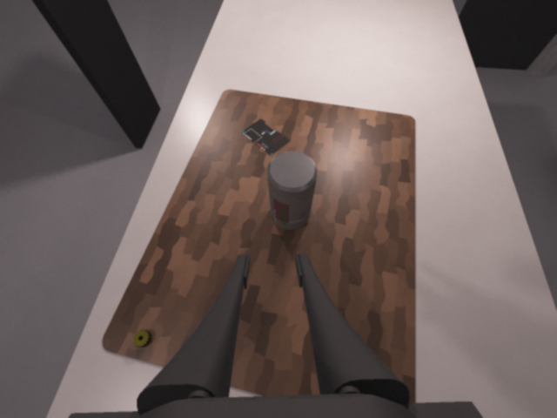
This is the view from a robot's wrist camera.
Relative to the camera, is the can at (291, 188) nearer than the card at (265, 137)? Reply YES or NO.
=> YES.
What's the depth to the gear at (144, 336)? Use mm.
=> Approximately 367 millimeters.
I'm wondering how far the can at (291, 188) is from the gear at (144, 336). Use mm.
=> Approximately 277 millimeters.
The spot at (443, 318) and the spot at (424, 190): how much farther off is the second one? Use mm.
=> Approximately 100 millimeters.
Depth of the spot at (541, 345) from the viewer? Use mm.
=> Approximately 365 millimeters.
